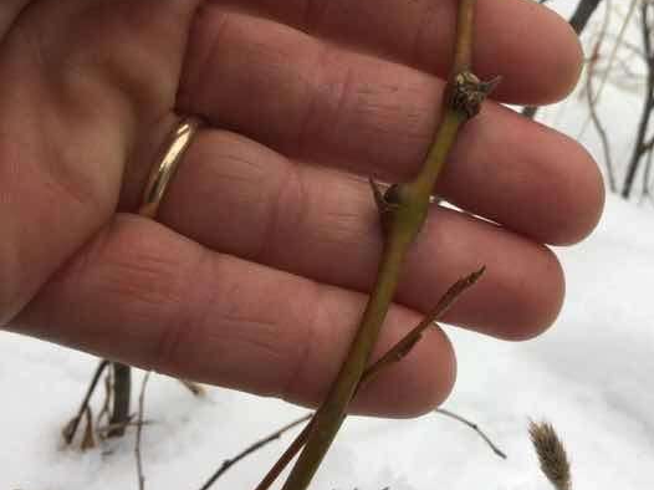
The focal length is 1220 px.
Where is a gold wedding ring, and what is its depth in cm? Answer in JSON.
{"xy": [167, 166], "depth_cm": 22.2}
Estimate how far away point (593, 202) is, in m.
0.22
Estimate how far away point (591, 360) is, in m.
0.27
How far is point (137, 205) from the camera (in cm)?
22.4
